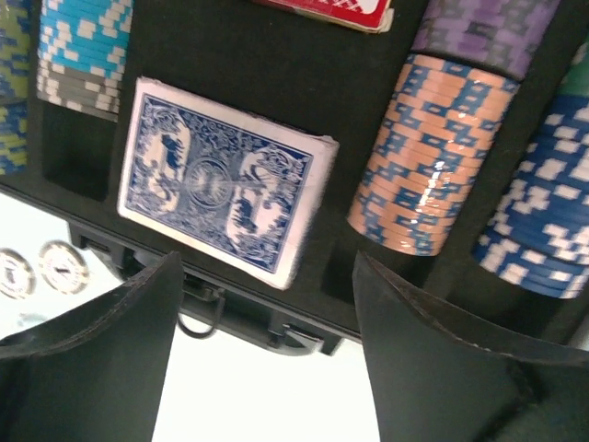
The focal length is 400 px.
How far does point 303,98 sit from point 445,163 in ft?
0.20

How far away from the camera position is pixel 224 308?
0.760 feet

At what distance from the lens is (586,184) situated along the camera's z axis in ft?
0.44

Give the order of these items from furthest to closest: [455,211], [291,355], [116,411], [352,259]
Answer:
[291,355]
[352,259]
[455,211]
[116,411]

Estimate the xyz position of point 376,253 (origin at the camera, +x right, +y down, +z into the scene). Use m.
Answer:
(0.035, 0.014, 0.176)

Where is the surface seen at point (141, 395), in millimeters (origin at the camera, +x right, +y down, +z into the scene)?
(-39, 45, 99)

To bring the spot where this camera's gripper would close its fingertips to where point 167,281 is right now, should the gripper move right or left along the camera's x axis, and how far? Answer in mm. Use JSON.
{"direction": "left", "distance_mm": 30}

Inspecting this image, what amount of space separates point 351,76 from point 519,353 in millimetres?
116

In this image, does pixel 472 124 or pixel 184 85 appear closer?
pixel 472 124

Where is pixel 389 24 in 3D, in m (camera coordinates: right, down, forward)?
(0.033, -0.069, 0.141)

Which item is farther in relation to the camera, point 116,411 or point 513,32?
point 513,32

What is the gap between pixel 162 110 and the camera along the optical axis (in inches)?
6.58

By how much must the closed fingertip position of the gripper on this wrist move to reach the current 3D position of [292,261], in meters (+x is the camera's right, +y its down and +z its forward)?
(0.009, 0.001, 0.026)

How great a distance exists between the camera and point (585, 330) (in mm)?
163

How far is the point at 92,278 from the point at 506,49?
0.910ft

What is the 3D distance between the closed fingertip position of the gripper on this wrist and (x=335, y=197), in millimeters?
42

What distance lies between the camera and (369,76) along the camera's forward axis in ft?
0.50

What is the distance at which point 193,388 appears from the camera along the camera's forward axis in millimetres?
286

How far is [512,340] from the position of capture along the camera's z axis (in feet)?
0.26

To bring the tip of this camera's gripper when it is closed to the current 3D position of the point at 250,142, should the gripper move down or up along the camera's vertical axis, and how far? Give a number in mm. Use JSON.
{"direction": "up", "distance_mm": 49}

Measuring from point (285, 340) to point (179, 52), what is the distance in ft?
0.51

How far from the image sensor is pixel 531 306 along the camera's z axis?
0.564 ft

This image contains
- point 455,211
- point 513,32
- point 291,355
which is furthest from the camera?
point 291,355

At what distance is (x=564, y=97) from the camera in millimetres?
137

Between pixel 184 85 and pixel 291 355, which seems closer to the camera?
pixel 184 85

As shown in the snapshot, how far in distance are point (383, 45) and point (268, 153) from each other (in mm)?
59

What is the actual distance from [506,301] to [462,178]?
0.07 m
